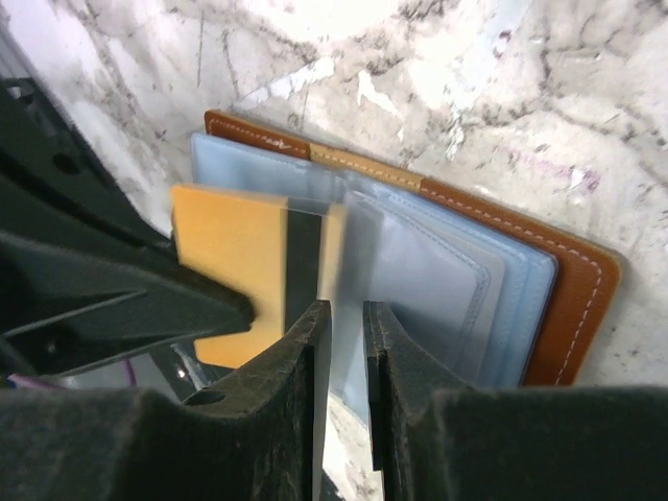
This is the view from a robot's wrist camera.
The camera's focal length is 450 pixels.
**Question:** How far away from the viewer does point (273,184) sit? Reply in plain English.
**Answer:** In this image, the depth of point (273,184) is roughly 161 millimetres.

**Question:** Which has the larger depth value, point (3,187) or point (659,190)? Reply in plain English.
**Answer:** Of point (3,187) and point (659,190), the more remote from the camera is point (3,187).

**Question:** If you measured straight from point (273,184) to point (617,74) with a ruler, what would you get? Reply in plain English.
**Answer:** Measured in 3D, the distance from point (273,184) to point (617,74) is 108 millimetres.

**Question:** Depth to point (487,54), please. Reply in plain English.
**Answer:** The z-distance from the camera to point (487,54) is 106 millimetres.

